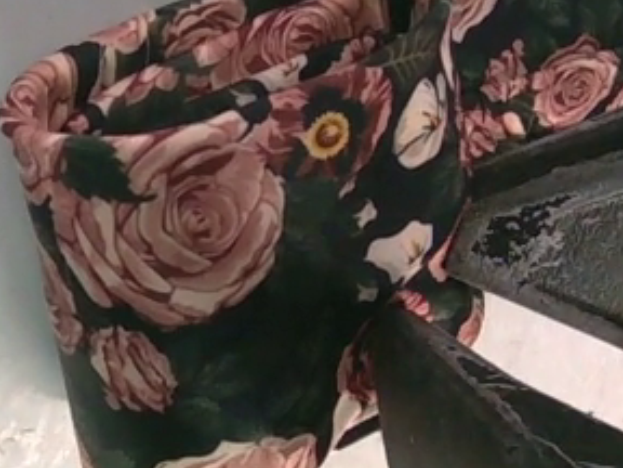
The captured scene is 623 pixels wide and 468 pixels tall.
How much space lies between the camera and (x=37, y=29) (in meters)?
0.14

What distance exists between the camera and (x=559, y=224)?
0.462ft

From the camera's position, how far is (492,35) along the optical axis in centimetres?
19.5

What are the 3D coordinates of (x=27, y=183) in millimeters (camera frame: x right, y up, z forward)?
(-38, 7, 119)

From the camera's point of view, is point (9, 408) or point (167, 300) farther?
point (9, 408)

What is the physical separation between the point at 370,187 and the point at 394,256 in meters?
0.01

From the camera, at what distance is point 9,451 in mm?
157

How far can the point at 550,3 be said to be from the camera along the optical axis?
20.2 cm

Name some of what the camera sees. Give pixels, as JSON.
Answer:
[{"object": "tie", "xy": [202, 217]}]

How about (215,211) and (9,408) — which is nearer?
(215,211)

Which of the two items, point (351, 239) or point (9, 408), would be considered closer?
point (351, 239)

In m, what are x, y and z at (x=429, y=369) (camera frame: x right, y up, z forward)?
(0.014, -0.017, 0.117)

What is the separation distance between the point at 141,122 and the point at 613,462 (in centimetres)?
8.2

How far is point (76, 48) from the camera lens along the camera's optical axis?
141mm

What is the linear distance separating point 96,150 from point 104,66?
39 millimetres

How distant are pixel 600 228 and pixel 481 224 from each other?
16 mm

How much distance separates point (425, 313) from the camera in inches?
5.70

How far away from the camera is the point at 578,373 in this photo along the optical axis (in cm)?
25.5
